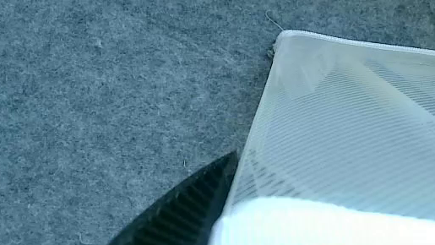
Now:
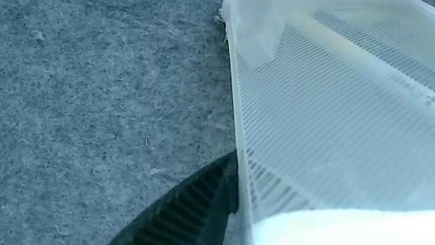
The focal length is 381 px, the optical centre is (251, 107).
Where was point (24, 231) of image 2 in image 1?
[45, 233]
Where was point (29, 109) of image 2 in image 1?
[75, 112]
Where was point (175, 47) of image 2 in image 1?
[227, 75]
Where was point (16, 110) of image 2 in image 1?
[61, 111]
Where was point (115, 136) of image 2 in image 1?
[154, 152]
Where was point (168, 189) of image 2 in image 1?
hidden
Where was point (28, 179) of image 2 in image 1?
[59, 182]
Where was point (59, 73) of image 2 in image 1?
[110, 82]
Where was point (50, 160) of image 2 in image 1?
[85, 166]
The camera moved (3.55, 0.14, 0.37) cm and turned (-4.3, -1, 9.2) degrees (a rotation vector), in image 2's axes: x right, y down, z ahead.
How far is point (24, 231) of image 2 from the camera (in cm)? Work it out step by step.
Match in image 1: (45, 233)
Lens distortion: small
Without the rotation = (45, 233) rotated by (4.3, 1, -9.2) degrees = (78, 231)
Parallax in x = 78 − 24 = 54 px
Pixels from centre = 78 − 251 = -173 px
Depth = (focal length × move right − pixels from centre × move ahead) ÷ parallax = (381 × 3.55 − (-173) × 0.37) ÷ 54 = (1352.55 − (-64.01)) ÷ 54 = 1416.56 ÷ 54 = 26.2 cm
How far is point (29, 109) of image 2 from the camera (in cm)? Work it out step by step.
Match in image 1: (75, 112)
Lens distortion: small
Without the rotation = (75, 112) rotated by (4.3, 1, -9.2) degrees = (84, 111)
Parallax in x = 84 − 29 = 55 px
Pixels from centre = 84 − 251 = -167 px
Depth = (focal length × move right − pixels from centre × move ahead) ÷ parallax = (381 × 3.55 − (-167) × 0.37) ÷ 55 = (1352.55 − (-61.79)) ÷ 55 = 1414.34 ÷ 55 = 25.7 cm
